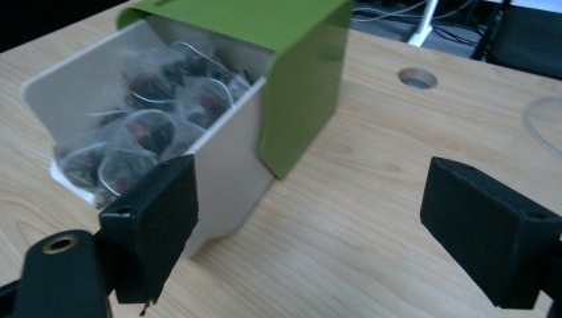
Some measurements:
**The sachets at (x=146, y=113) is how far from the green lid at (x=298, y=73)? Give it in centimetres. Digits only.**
11.1

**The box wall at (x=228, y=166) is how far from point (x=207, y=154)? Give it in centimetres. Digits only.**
2.8

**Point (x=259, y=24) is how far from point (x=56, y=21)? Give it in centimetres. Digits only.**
74.4

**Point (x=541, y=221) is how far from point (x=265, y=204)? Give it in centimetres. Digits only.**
20.4

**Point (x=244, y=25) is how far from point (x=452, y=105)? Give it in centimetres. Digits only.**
26.5

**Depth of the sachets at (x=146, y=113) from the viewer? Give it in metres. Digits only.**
0.201

